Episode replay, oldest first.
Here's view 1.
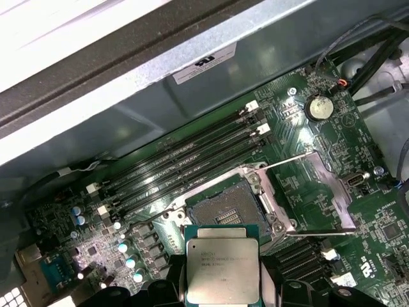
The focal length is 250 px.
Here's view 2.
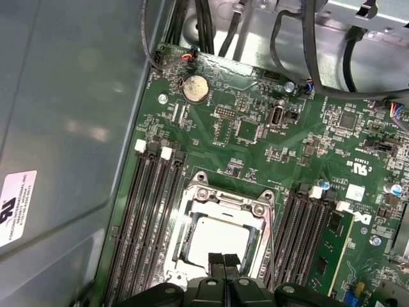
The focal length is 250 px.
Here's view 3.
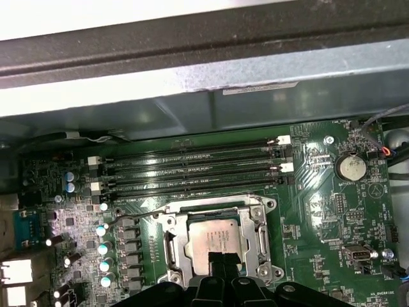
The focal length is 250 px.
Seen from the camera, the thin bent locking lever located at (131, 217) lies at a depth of 7.7 inches.
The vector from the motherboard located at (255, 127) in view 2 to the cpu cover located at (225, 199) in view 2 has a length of 2.4 inches.
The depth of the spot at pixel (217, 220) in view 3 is 7.8 inches.
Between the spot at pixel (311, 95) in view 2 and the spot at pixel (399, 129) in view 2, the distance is 2.9 inches.
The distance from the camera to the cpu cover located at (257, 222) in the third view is 7.9 inches.
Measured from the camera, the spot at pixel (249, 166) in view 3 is 8.0 inches away.
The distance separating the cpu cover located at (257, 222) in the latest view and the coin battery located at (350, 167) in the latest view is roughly 3.3 inches.
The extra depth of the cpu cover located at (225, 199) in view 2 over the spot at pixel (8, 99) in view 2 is 4.6 inches.
